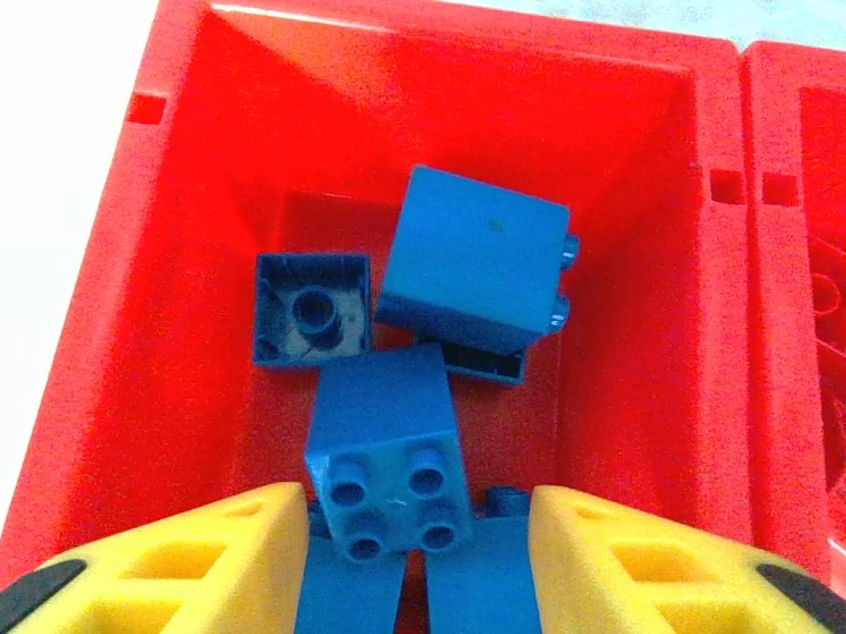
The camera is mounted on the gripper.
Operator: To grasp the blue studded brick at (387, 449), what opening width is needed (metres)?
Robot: 0.031 m
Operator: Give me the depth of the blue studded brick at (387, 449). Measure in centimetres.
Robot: 10.5 cm
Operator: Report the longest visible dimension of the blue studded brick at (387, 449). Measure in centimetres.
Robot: 4.6 cm
